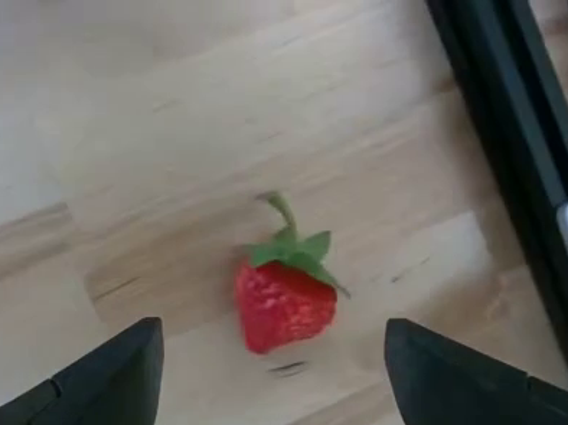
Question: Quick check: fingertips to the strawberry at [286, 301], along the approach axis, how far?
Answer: 34mm.

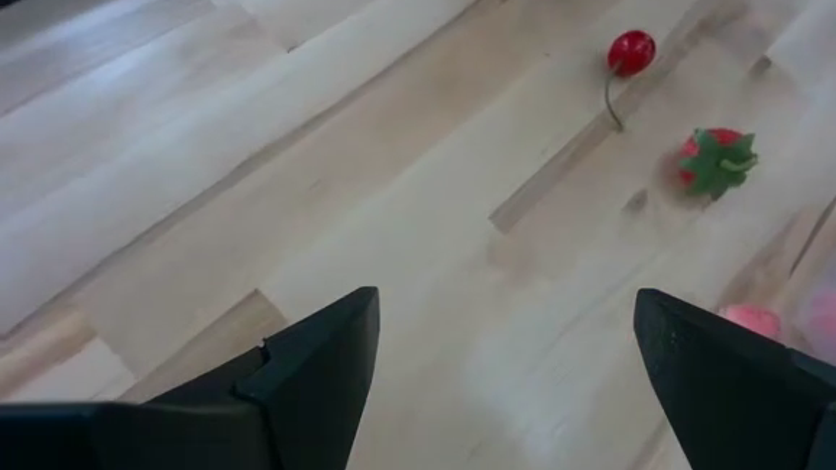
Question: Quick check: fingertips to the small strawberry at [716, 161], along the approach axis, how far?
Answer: 132mm.

